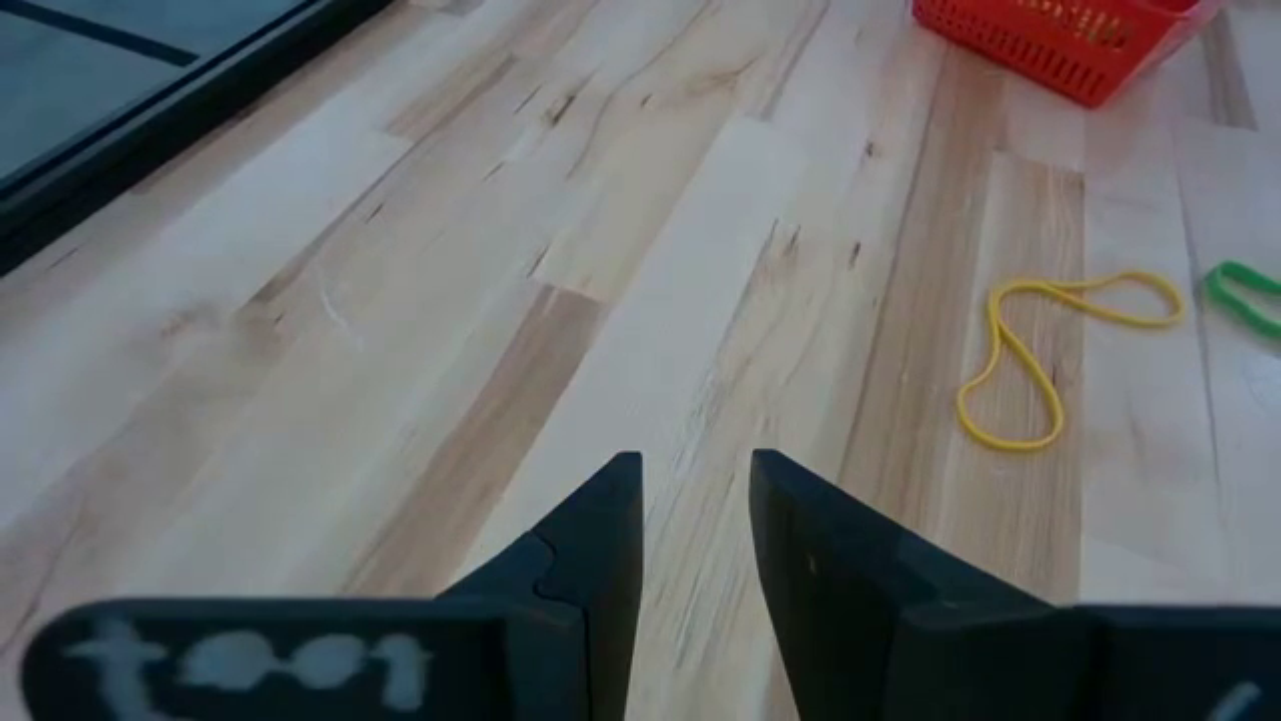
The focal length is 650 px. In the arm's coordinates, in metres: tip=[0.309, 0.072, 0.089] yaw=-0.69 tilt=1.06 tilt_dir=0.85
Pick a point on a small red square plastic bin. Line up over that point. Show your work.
Small red square plastic bin: pixel (1077, 43)
Spot straight below the gripper: (663, 654)
Offset right in the image: about 0.219 m
Offset up in the image: about 0.291 m
Image right, in the arm's axes = (cos(yaw), sin(yaw)) = (cos(-0.69), sin(-0.69)) = (0.771, -0.637)
Image up, in the arm's axes = (-sin(yaw), cos(yaw)) = (0.637, 0.771)
Move = offset right * image right + offset up * image up = 0.219 * (0.771, -0.637) + 0.291 * (0.637, 0.771) = (0.354, 0.085) m
Target = tip + move = (0.309, 0.072) + (0.354, 0.085) = (0.663, 0.157) m
Length of the move = sqrt(0.354^2 + 0.085^2) = 0.364 m
Lined up already (within 0.02 m)? 0.364 >= 0.02, so no
